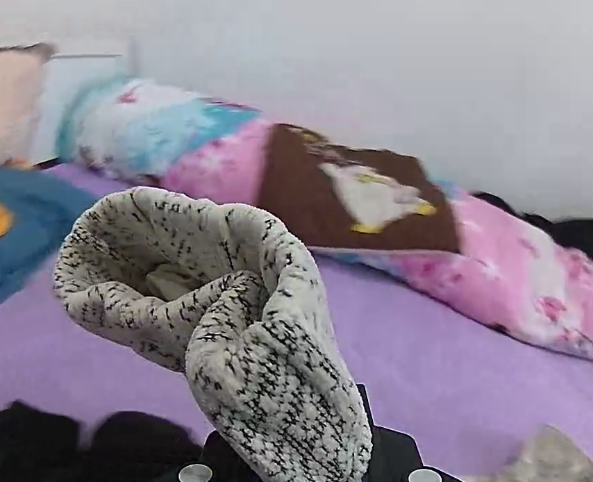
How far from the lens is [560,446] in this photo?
452 millimetres

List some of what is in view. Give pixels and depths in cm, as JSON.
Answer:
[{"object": "white wall", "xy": [315, 19], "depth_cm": 114.6}]

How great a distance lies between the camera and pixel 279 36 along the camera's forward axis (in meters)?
1.19

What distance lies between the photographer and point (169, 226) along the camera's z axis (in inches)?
3.86

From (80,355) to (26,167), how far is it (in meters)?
0.53

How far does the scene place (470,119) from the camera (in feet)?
3.72

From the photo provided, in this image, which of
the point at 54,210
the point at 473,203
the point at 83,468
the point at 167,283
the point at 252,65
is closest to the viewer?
the point at 167,283

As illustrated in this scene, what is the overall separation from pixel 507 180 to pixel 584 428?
767 mm

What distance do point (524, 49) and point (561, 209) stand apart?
495mm

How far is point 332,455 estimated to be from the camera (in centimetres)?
7.8

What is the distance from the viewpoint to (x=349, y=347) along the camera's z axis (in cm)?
70.2

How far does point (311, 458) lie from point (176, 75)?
4.669 ft

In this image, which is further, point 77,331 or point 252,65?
point 252,65

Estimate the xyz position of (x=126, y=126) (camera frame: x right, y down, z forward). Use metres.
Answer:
(-0.442, -0.310, 1.029)

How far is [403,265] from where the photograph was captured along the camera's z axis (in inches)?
35.72

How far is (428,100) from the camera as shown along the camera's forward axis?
1149 mm

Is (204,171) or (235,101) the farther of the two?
(235,101)

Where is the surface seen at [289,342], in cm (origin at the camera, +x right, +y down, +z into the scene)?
(-0.1, 1.8, 7.5)
